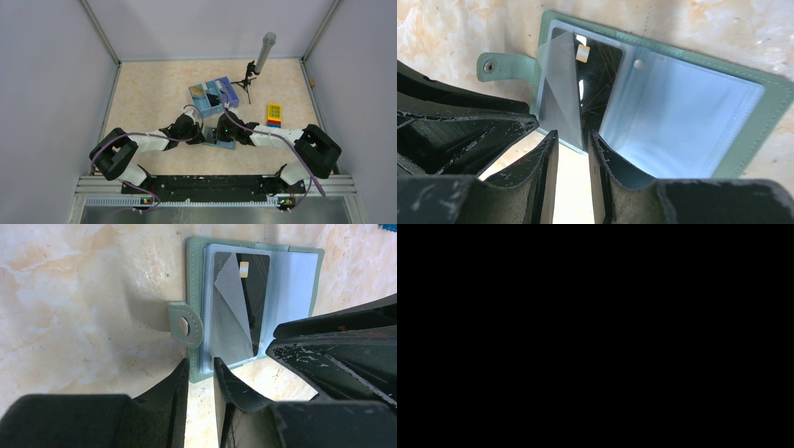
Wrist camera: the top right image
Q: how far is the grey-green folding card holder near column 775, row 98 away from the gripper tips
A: 11.7 centimeters
